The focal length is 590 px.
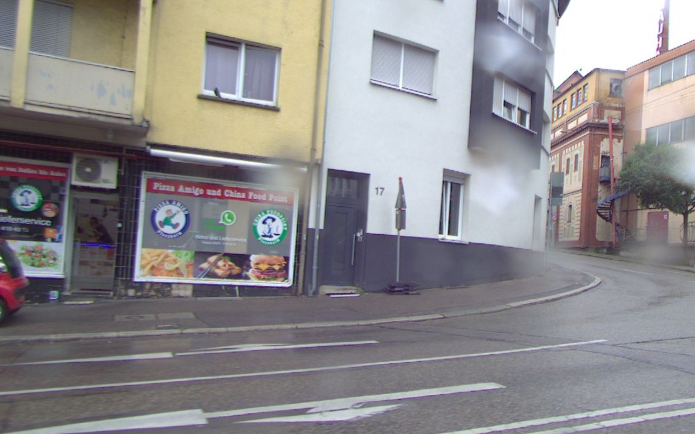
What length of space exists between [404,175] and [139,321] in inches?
324

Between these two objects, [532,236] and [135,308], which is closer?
[135,308]

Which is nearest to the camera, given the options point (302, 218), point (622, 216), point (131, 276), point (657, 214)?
point (131, 276)

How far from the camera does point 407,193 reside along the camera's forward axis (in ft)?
54.4

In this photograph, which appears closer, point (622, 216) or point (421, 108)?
point (421, 108)

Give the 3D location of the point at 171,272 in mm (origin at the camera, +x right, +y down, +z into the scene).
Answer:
(-4062, 1253, 14285)

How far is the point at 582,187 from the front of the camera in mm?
53769

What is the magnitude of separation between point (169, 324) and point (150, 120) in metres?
5.13

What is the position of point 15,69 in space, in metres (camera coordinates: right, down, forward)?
(-6.16, -2.64, 11.88)

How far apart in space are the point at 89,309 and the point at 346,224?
21.9 ft

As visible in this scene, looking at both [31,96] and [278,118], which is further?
[278,118]

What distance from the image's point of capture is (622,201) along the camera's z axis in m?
52.5

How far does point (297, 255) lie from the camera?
49.9ft

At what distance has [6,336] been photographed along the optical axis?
9.61 m

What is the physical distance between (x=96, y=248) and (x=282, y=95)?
6557 mm

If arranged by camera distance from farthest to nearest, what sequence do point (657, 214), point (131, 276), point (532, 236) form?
point (657, 214), point (532, 236), point (131, 276)

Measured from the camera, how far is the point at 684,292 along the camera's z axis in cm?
1578

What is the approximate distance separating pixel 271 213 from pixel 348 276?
269 centimetres

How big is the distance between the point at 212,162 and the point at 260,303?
146 inches

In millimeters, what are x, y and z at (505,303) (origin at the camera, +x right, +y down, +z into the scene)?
(3910, 2054, 14327)

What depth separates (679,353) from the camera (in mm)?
7404

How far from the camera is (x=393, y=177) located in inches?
641

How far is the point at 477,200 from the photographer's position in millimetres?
18235
